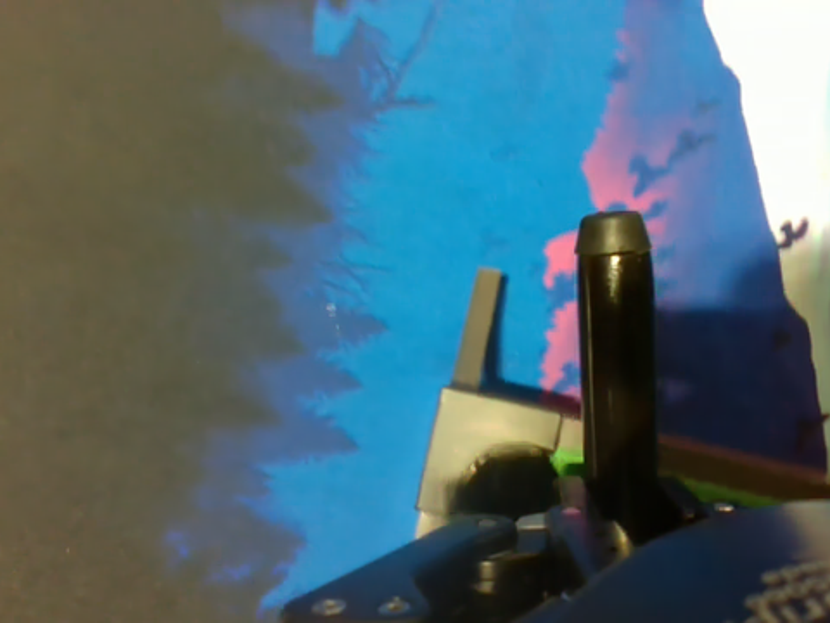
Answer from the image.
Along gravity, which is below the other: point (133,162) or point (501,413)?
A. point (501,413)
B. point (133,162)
B

